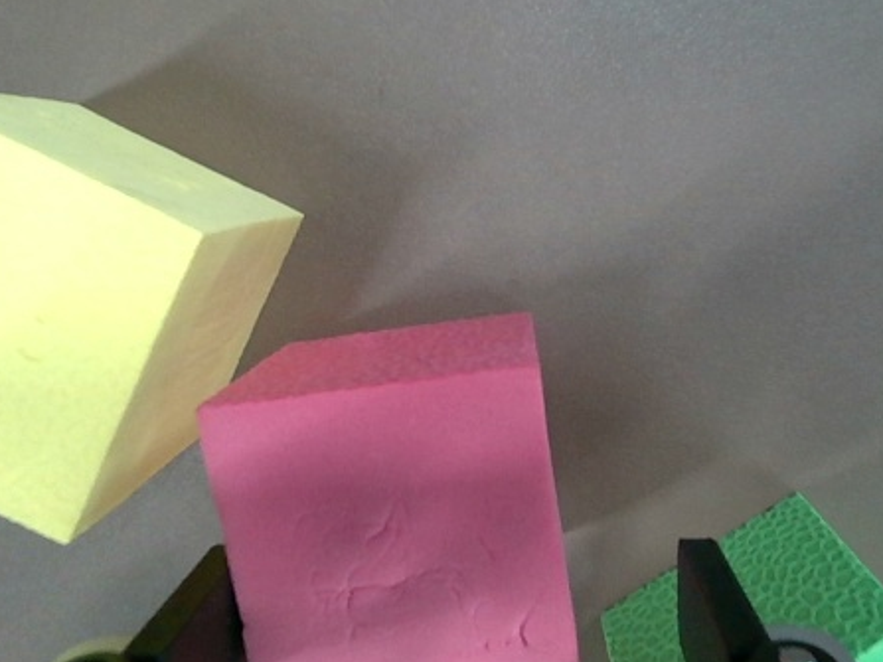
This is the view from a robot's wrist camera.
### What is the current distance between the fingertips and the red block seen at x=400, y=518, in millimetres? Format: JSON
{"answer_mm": 40}

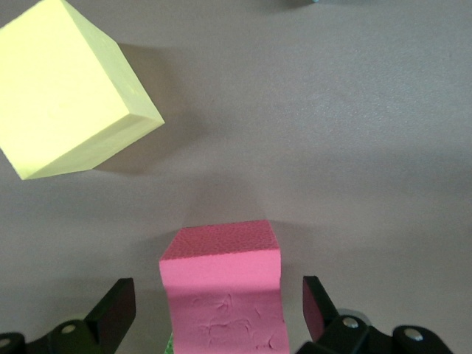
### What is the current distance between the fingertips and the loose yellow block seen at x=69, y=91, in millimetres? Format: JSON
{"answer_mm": 123}

